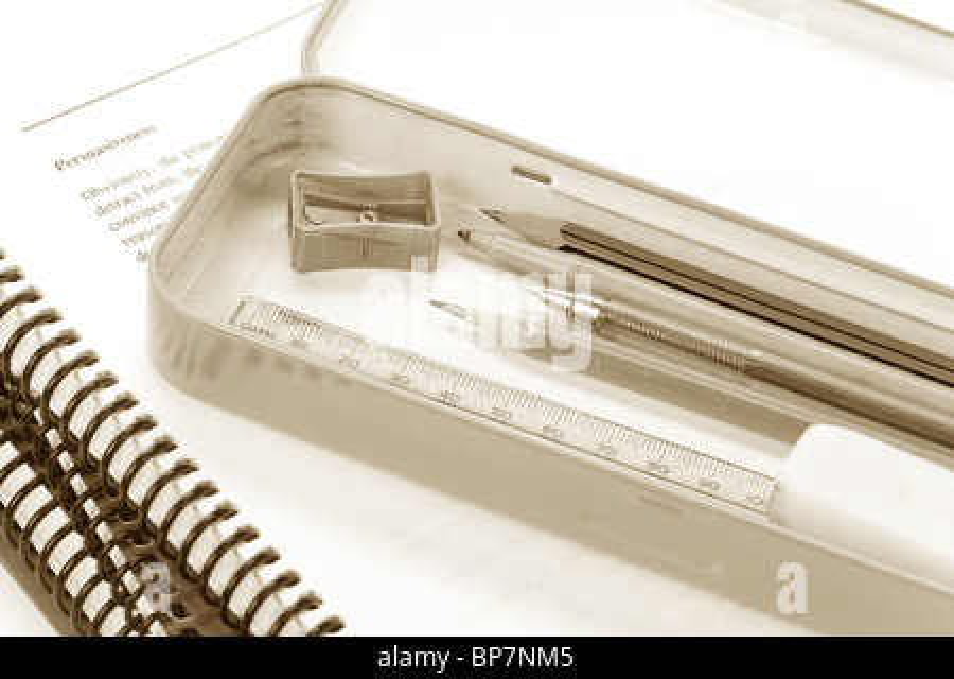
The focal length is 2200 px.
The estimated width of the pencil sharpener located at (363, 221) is 0.016m.
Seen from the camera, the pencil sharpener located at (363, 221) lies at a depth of 0.371m.
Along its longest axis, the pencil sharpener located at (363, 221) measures 0.026m.
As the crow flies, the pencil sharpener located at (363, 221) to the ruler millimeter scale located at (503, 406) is 0.041m.
